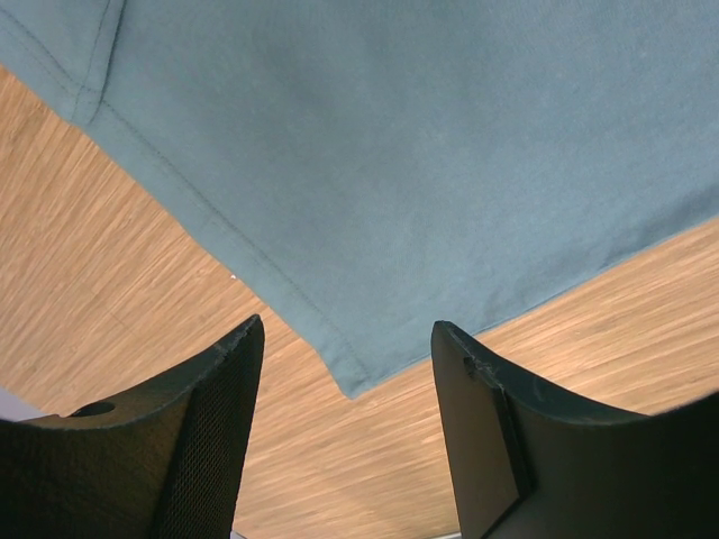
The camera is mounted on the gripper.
**Given the gripper's current pointing direction, how far ahead of the fingertips is the dusty blue-grey cloth t-shirt located at 398,165? Use meters. Tell me briefly.**
0.082 meters.

**Determine whether the gripper is lined up with the dusty blue-grey cloth t-shirt located at 398,165 to a tolerance of 0.04 meters.**
yes

